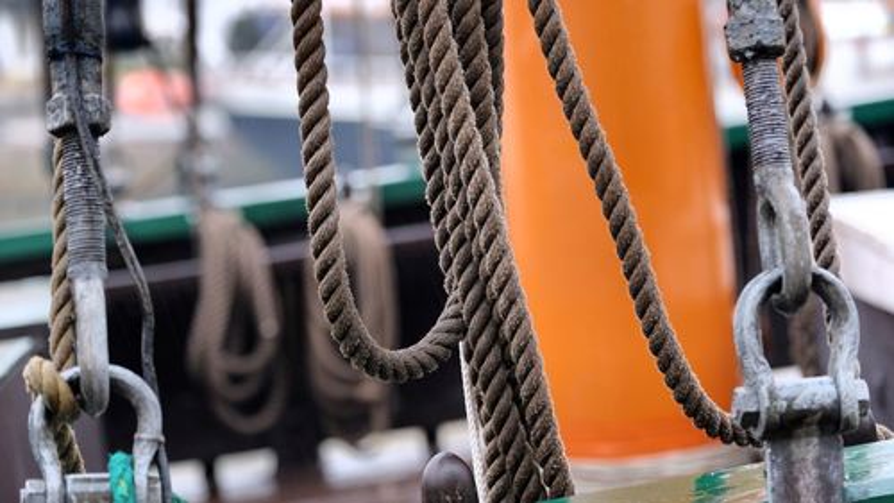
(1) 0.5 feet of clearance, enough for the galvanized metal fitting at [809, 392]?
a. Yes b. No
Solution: a
